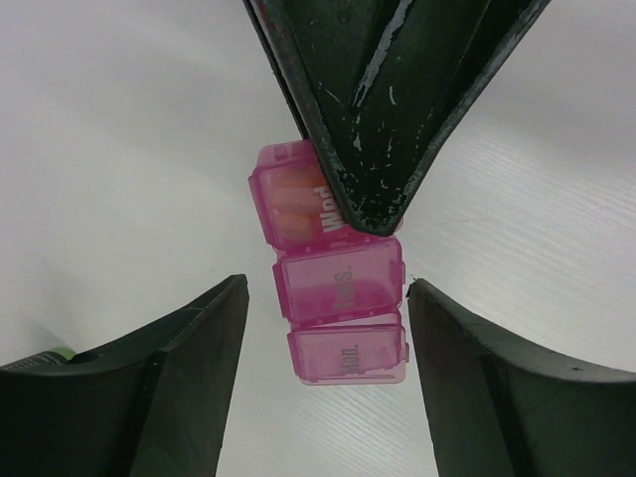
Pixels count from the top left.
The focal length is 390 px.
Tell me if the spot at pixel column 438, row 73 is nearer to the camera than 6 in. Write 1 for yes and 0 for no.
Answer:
1
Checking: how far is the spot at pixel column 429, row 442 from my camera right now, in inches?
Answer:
9.1
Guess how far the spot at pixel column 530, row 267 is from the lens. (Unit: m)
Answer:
0.215
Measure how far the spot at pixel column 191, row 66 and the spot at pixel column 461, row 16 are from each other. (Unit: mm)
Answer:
227
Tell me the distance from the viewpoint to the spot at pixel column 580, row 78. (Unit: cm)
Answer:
20.6
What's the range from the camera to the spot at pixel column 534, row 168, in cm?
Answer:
21.2
